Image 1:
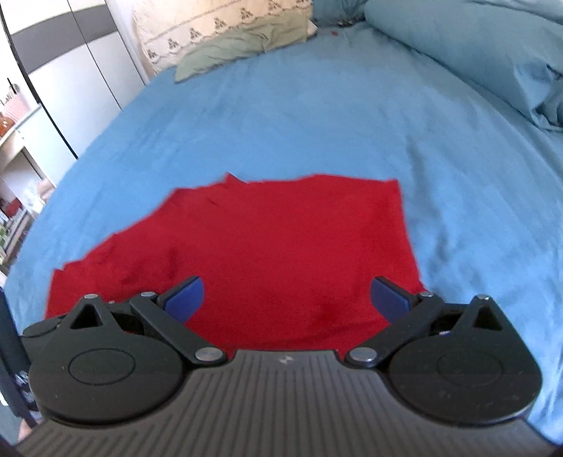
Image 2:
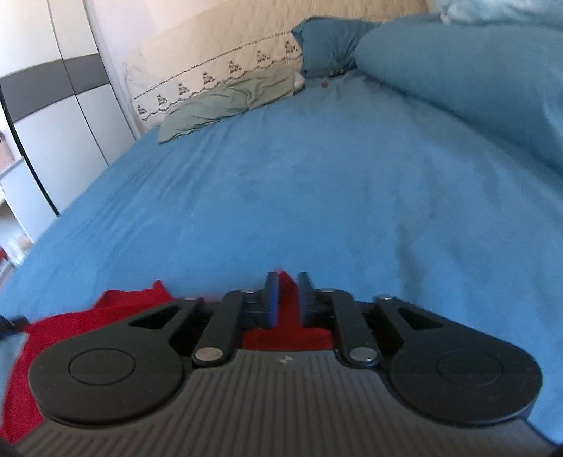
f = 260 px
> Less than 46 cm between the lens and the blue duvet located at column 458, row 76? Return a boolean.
true
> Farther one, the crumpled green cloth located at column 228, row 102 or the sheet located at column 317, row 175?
the crumpled green cloth
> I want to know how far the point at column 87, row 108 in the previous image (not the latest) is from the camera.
89.6 cm
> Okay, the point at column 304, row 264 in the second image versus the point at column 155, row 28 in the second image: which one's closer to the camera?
the point at column 304, row 264 in the second image
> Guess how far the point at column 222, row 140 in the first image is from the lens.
44.0 cm
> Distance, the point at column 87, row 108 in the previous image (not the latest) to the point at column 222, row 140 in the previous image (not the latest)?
102.8 cm
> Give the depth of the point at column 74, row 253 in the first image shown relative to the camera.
35.3 cm
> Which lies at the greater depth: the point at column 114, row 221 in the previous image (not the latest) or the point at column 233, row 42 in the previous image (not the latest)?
the point at column 233, row 42 in the previous image (not the latest)
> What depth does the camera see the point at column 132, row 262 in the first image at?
29.4 cm
